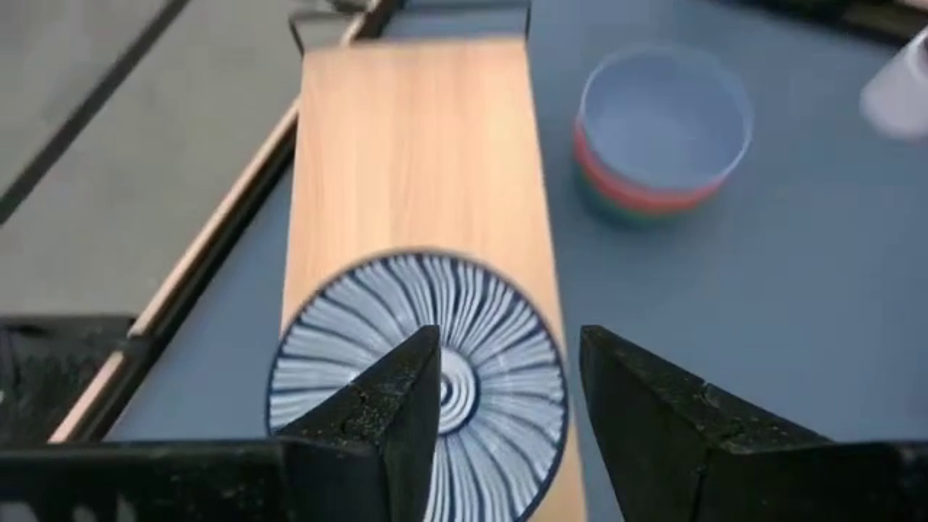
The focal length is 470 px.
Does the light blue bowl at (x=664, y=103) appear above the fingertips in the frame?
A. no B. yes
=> B
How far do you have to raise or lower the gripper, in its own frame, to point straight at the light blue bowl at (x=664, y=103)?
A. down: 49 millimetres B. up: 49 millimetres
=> B
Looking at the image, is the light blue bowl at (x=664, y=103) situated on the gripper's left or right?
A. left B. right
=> B
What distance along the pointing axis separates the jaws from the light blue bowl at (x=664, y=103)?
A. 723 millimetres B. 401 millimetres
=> B
